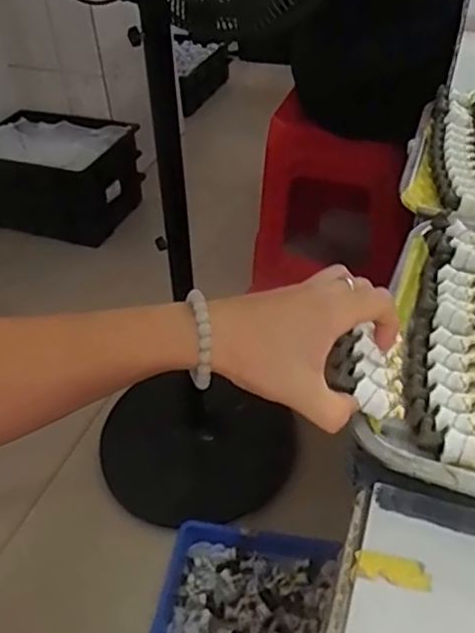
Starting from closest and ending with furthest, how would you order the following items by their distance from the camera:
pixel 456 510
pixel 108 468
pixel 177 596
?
pixel 456 510 → pixel 177 596 → pixel 108 468

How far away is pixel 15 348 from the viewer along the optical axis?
0.35 meters

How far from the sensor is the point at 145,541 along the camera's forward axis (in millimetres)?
1232

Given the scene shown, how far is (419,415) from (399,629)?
0.12 metres

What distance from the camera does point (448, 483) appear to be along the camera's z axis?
0.37 metres

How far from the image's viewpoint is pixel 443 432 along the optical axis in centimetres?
38.5

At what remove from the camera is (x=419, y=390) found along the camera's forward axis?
408 mm

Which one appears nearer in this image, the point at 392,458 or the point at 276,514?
the point at 392,458

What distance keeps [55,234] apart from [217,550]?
115.6cm

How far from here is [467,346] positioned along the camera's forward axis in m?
0.44

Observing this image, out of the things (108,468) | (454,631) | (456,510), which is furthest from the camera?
(108,468)

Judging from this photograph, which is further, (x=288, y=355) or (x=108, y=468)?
(x=108, y=468)

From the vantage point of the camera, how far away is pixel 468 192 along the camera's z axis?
1.866ft

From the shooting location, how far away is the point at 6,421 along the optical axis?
1.186ft

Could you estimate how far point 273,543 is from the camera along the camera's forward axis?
3.855 feet

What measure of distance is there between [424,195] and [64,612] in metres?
0.99

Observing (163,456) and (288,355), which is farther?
(163,456)

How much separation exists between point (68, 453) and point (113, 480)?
0.10m

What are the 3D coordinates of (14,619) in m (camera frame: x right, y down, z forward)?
(-0.380, 0.511, 1.188)

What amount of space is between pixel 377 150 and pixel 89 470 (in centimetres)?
85.5

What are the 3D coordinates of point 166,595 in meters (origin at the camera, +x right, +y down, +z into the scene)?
(-0.115, 0.455, 1.133)

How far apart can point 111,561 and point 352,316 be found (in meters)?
1.00

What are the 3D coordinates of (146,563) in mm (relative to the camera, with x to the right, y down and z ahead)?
(-160, 435, 1217)
